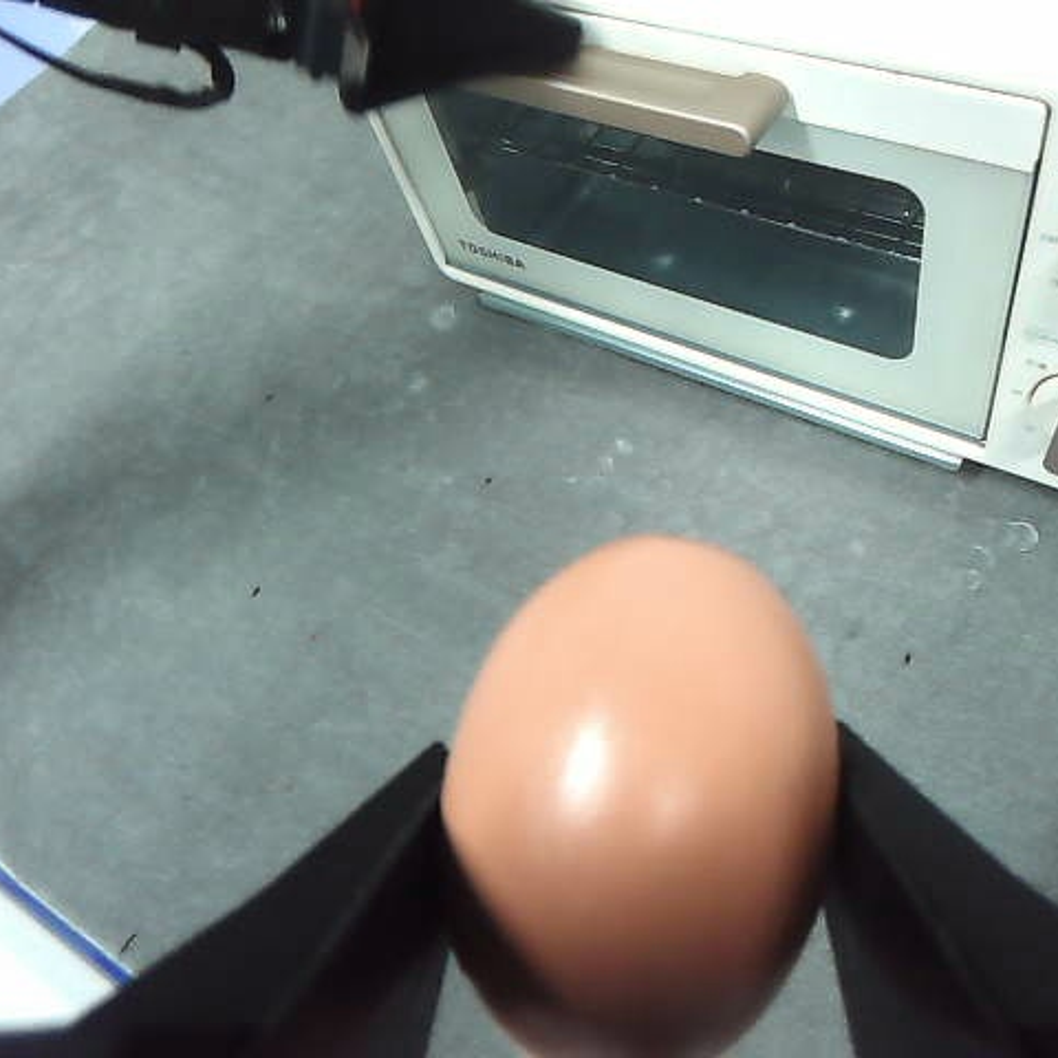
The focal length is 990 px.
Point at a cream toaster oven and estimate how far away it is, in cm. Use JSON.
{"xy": [955, 232], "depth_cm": 33.1}
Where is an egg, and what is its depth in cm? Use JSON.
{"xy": [642, 781], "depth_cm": 9.0}
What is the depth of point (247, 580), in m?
0.481
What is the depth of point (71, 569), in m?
0.502
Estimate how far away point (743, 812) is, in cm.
9.1
